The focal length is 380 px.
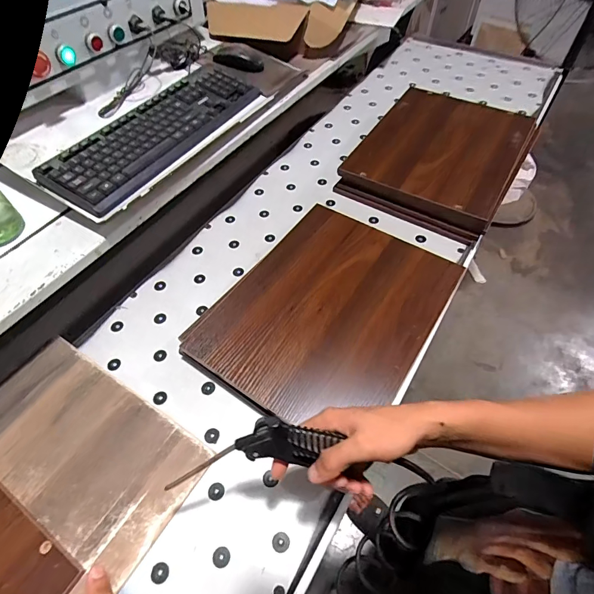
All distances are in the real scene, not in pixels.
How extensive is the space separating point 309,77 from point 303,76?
0.028 m

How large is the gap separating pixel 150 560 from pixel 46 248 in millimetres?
446

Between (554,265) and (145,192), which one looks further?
(554,265)

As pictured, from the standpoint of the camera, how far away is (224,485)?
1.603ft

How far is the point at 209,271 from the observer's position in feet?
2.289

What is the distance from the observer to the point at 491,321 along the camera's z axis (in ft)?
5.682

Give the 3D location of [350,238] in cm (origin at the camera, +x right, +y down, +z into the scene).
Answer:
(9.8, -10.8, 69.1)

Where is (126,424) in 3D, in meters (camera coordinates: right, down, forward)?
(-0.238, 0.177, 0.526)

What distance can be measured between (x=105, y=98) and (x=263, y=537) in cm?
78.9

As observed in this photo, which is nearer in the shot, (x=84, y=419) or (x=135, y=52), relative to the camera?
(x=84, y=419)

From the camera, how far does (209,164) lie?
70.8cm

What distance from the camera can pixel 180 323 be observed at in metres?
0.628

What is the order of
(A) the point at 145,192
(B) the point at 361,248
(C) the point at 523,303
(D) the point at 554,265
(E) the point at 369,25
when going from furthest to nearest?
(D) the point at 554,265 → (C) the point at 523,303 → (E) the point at 369,25 → (B) the point at 361,248 → (A) the point at 145,192

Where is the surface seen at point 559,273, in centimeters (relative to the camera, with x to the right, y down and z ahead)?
(137.1, -12.3, 197.1)

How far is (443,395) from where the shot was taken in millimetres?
1546

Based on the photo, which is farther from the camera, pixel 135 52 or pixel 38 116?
pixel 135 52

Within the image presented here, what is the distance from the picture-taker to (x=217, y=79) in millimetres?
760

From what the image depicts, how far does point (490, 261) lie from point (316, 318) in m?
1.646

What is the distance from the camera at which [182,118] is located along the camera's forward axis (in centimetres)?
67.5

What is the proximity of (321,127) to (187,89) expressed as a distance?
0.367m

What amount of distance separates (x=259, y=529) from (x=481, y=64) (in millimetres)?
1283

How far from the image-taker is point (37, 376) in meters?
0.566

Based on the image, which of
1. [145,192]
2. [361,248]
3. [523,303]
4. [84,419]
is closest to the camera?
[84,419]
